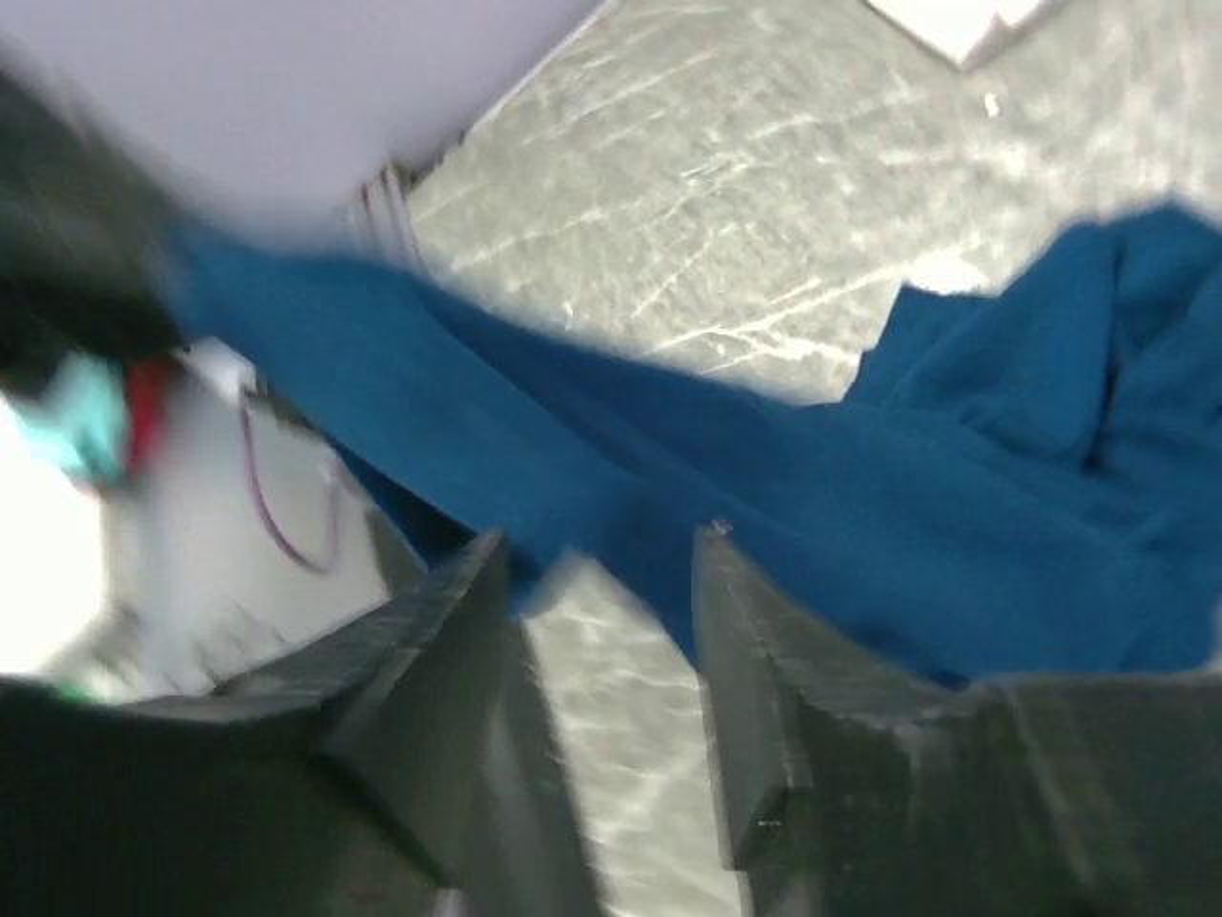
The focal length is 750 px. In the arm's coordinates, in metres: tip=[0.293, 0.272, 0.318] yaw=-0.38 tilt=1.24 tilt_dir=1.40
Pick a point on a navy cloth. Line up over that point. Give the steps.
Navy cloth: pixel (1089, 421)
Going straight down, the gripper lands at: (921, 638)
Error right in the picture ≈ 0.092 m
Error up in the picture ≈ 0.090 m
Picture right, in the arm's axes = (cos(yaw), sin(yaw)) = (cos(-0.38), sin(-0.38)) = (0.929, -0.371)
Picture up, in the arm's axes = (-sin(yaw), cos(yaw)) = (0.371, 0.929)
Move = error right × picture right + error up × picture up = 0.092 × (0.929, -0.371) + 0.090 × (0.371, 0.929) = (0.119, 0.049) m
New position = tip + move = (0.293, 0.272) + (0.119, 0.049) = (0.412, 0.321) m
Distance to move = √(0.119² + 0.049²) = 0.129 m
Lined up before the move (within 0.02 m)? 0.129 ≥ 0.02, so no
